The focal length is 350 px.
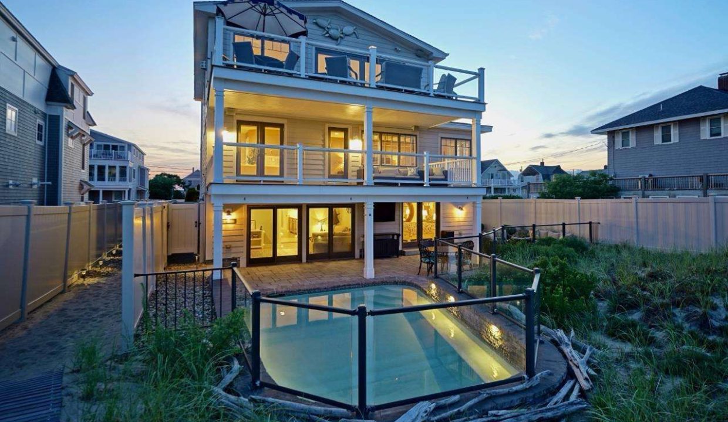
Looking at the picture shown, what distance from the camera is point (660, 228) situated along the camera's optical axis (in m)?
11.3

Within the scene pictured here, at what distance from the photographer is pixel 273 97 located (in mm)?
9141

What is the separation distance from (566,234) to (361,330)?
13102mm

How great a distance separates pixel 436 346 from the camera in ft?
17.0

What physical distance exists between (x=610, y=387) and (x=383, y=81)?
29.6 feet

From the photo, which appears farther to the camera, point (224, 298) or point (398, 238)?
point (398, 238)

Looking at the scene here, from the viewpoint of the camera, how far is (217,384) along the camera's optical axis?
360cm

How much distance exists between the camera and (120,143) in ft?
132

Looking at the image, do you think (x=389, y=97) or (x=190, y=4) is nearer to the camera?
(x=389, y=97)

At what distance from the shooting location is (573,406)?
134 inches

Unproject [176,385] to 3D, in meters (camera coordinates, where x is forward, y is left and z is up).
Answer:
(3.33, 1.81, -1.69)

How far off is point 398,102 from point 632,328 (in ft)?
25.2

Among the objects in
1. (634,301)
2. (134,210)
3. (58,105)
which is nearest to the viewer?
(134,210)

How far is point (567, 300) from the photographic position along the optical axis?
571cm

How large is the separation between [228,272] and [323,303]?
331 cm

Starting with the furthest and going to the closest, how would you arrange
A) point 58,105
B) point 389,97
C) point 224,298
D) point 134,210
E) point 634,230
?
1. point 58,105
2. point 634,230
3. point 389,97
4. point 224,298
5. point 134,210

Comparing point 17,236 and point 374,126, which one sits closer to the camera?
point 17,236

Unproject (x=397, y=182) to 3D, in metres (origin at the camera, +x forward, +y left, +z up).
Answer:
(10.77, -1.03, 0.89)

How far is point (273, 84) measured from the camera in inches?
343

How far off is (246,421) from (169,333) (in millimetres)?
1748

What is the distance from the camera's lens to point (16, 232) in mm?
5207

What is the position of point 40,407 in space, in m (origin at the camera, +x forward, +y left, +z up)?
(3.08, 2.88, -1.76)

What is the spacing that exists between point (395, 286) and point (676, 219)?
9.38 metres
